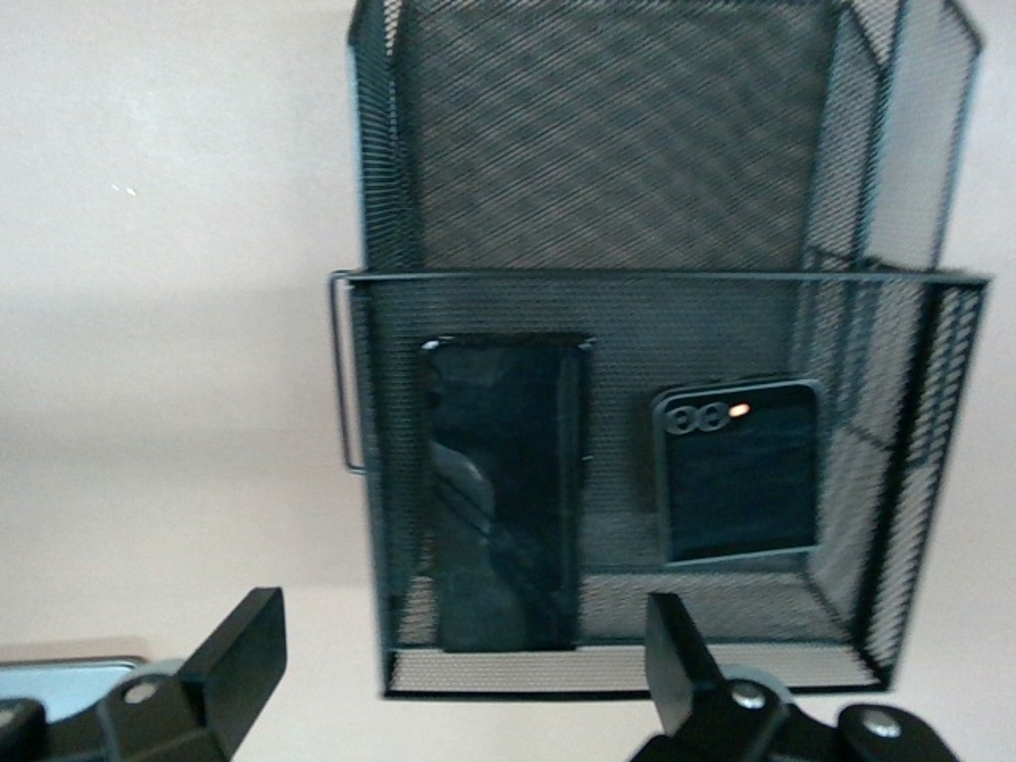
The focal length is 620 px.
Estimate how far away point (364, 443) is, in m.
0.265
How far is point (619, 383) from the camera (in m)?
0.277
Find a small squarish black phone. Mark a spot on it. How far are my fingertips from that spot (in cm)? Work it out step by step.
Where the fingertips would meet: pixel (471, 607), depth ≈ 16.4 cm
Small squarish black phone: pixel (742, 472), depth ≈ 26.7 cm
Ahead = object depth − fingertip depth = 26.7 − 16.4 = 10.3 cm
Right of the fingertips ≈ 11.1 cm
Down from the fingertips ≈ -2.1 cm
Straight-line distance = √(ahead² + right² + down²) = √(10.3² + 11.1² + (-2.1)²) = 15.3 cm
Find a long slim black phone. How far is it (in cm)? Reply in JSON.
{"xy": [504, 492], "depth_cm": 27.5}
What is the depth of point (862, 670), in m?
0.298
